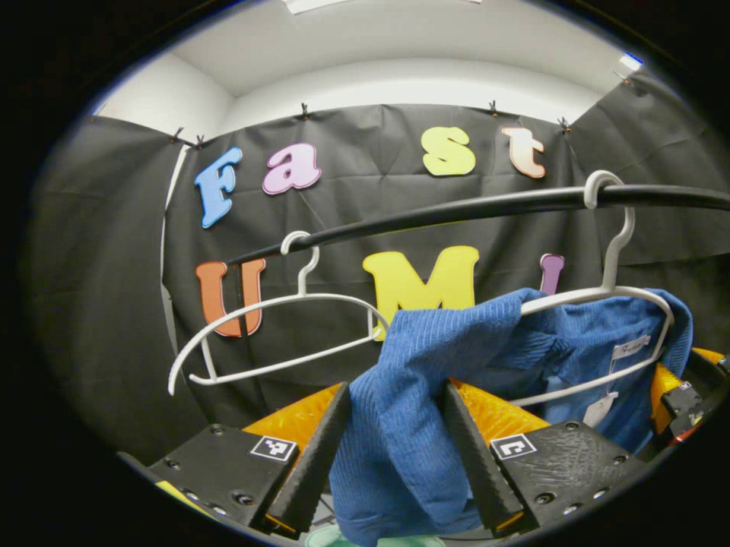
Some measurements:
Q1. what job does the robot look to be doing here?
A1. It looks to be handling a garment at a clothes rail, either hanging it up or taking it off a hanger.

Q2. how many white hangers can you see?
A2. There are two white hangers.

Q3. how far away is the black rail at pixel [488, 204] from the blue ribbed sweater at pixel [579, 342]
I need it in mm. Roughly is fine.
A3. 120 mm

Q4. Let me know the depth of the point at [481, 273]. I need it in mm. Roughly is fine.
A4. 593 mm

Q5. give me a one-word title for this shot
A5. Laundry

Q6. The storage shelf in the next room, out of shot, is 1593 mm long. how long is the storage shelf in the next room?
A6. 1593 mm

